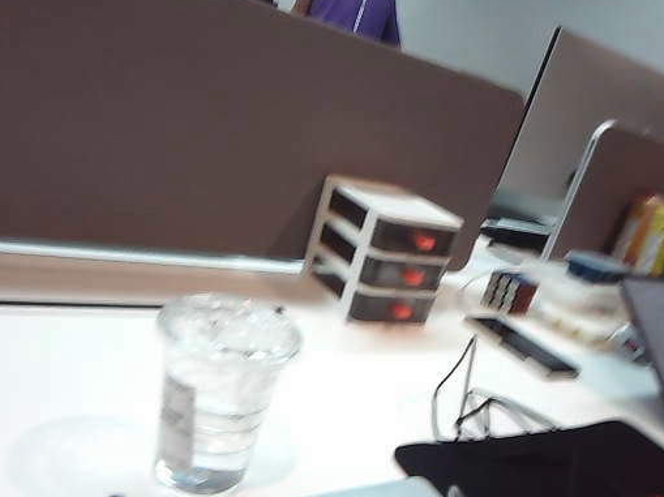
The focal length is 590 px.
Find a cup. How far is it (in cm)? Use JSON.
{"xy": [230, 343], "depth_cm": 36.9}
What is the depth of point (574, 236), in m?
1.150
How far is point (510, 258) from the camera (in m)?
1.367
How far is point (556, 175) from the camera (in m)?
1.401
